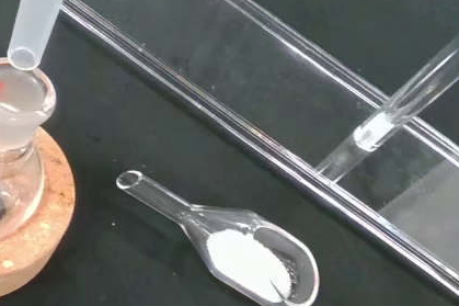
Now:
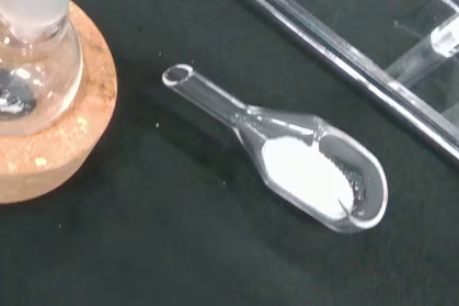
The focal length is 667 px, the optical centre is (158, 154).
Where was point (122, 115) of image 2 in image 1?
[82, 217]
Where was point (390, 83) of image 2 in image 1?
[320, 178]
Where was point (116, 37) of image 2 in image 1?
[76, 148]
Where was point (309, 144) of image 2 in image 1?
[247, 236]
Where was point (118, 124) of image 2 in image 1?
[78, 226]
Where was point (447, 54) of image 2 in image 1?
[369, 149]
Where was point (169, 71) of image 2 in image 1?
[121, 177]
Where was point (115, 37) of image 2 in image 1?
[75, 148]
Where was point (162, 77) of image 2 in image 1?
[116, 182]
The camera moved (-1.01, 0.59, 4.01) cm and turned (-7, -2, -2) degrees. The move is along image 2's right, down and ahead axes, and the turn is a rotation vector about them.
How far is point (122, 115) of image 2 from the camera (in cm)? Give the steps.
Same point in image 1: (82, 217)
Lens distortion: small
Corrected for the turn = (82, 217) rotated by (7, 2, 2) degrees = (105, 133)
Disparity in y = 133 - 115 = 18 px
Pixels from centre = 133 - 154 = -21 px
Depth = (focal length · move down - pixels from centre · move ahead) / disparity = (667 · 0.59 - (-21) · 4.01) / 18 = (393.53 - (-84.21)) / 18 = 477.74 / 18 = 26.5 cm
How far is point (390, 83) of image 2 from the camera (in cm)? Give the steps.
Same point in image 1: (320, 178)
Lens distortion: small
Corrected for the turn = (320, 178) rotated by (7, 2, 2) degrees = (346, 102)
Disparity in x = 346 - 390 = -44 px
Pixels from centre = 346 - 158 = 188 px
Depth = (focal length · move right - pixels from centre · move ahead) / disparity = (667 · (-1.01) - 188 · 4.01) / (-44) = (-673.67 - 753.88) / (-44) = -1427.55 / (-44) = 32.4 cm
